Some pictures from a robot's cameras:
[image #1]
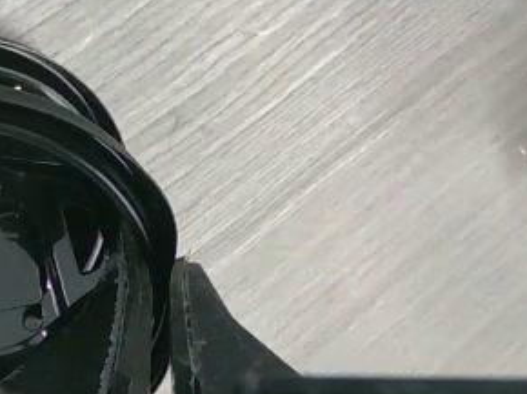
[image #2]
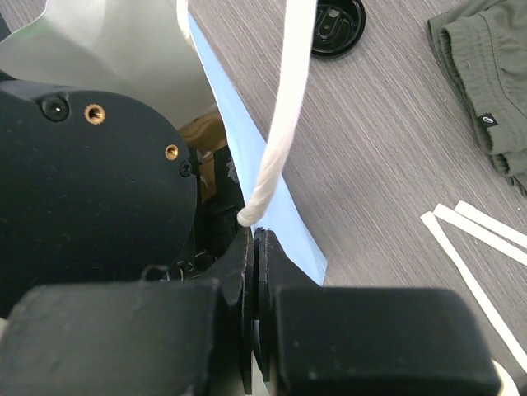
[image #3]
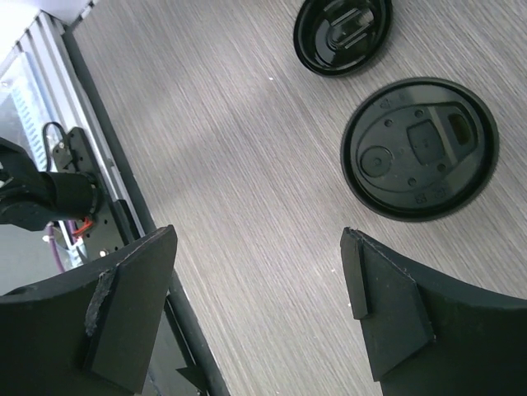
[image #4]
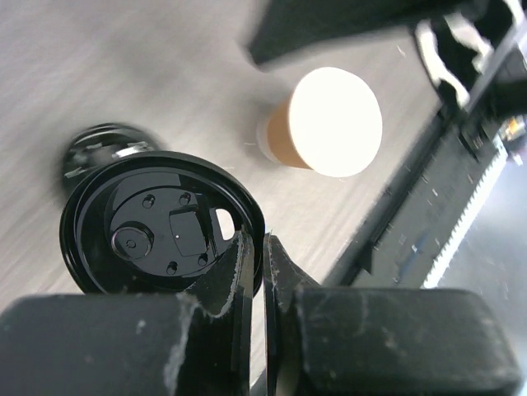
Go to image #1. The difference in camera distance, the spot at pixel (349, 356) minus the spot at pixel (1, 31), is 114 mm.
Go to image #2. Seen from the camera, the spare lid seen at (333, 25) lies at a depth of 402 mm.
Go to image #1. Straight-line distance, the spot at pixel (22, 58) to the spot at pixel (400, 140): 142 mm.
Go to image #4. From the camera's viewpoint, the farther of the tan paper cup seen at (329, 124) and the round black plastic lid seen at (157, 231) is the tan paper cup.
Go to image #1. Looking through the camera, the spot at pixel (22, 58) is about 163 mm away.
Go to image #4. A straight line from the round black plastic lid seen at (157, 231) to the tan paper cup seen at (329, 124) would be 171 mm long.
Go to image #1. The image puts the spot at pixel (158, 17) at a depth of 193 mm.
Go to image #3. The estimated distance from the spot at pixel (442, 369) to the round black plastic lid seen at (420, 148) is 141 mm.
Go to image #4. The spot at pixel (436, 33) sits 412 mm from the camera.
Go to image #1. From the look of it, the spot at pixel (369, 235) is 266 mm from the camera.
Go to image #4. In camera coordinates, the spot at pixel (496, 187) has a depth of 522 mm.
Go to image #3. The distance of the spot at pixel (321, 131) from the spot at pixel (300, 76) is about 61 mm.
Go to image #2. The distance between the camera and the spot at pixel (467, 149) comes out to 386 mm.
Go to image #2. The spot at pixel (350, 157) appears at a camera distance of 395 mm.
